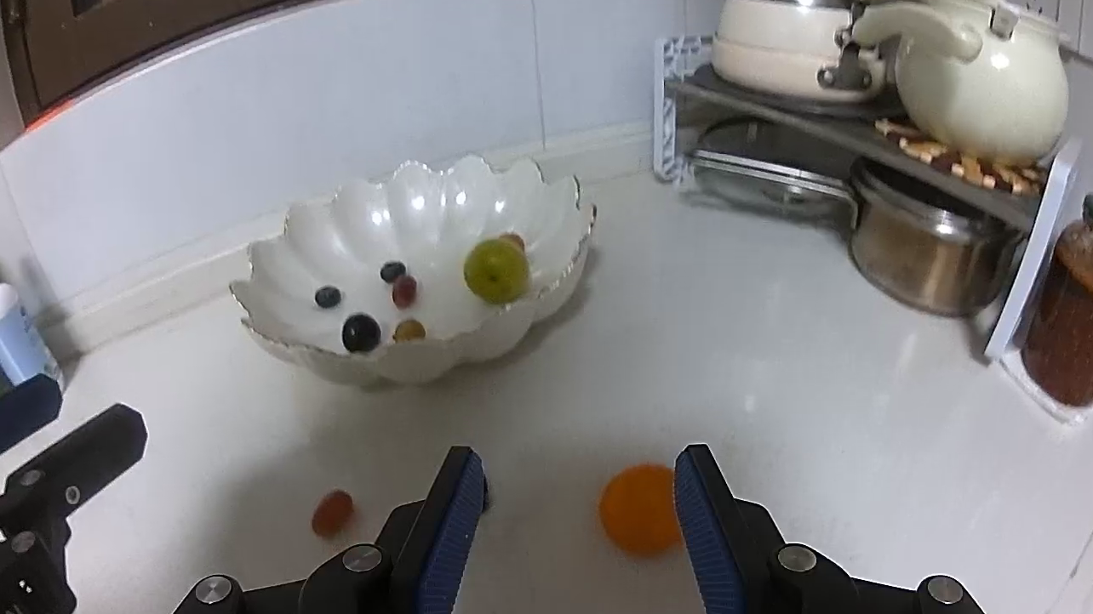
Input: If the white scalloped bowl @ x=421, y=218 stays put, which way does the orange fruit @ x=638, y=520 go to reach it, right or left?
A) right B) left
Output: B) left
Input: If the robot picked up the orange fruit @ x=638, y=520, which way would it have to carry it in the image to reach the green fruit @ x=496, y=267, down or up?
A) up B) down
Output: A) up
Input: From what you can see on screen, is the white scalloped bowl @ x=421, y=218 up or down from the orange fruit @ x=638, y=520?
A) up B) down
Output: A) up
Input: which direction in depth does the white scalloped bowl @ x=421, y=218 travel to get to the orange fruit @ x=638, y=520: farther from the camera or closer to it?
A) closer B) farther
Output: A) closer
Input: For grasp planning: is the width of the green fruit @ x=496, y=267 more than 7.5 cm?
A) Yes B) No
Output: B) No
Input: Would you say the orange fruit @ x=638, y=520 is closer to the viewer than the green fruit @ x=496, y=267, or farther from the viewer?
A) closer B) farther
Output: A) closer
